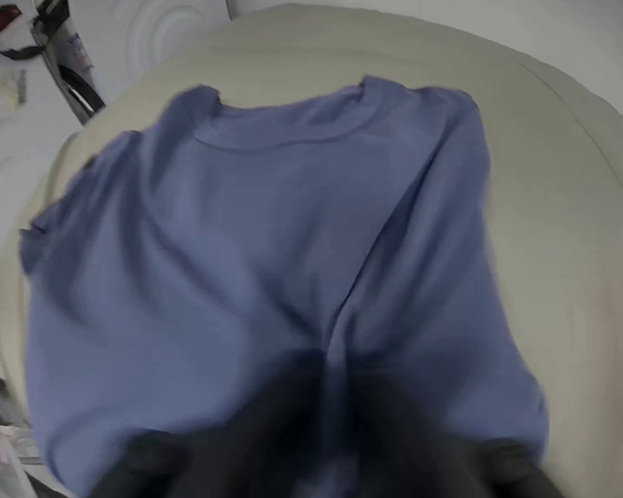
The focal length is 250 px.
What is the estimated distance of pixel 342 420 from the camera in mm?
81

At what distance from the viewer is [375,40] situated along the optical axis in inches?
11.09

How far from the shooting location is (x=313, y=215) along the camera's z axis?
5.33 inches

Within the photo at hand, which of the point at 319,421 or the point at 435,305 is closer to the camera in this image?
the point at 319,421

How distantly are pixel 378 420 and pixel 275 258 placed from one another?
0.089 metres

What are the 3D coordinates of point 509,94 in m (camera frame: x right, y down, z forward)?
(0.240, -0.196, 0.200)

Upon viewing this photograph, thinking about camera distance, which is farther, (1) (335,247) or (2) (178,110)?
(2) (178,110)

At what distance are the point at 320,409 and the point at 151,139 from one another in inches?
8.76

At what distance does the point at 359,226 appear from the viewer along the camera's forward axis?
130 millimetres

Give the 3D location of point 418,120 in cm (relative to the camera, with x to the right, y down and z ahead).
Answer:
(7.5, -9.3, 15.2)

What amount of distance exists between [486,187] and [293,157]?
0.129 metres

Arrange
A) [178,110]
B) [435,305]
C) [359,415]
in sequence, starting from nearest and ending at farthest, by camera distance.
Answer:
[359,415] → [435,305] → [178,110]

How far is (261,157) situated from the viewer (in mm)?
155

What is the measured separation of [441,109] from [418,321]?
160mm

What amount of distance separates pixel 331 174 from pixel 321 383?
11.3cm

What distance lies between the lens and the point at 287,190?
0.141 metres

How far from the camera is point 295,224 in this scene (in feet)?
0.437

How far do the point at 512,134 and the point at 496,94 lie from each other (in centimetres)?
8.9

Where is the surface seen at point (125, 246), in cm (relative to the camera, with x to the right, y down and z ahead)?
(-12.9, -0.2, 14.2)

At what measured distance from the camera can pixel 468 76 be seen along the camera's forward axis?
22.0cm

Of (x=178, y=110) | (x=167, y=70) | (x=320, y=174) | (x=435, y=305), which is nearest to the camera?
(x=435, y=305)

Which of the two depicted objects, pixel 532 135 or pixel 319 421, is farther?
pixel 532 135

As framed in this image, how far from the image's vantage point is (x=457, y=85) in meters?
0.204
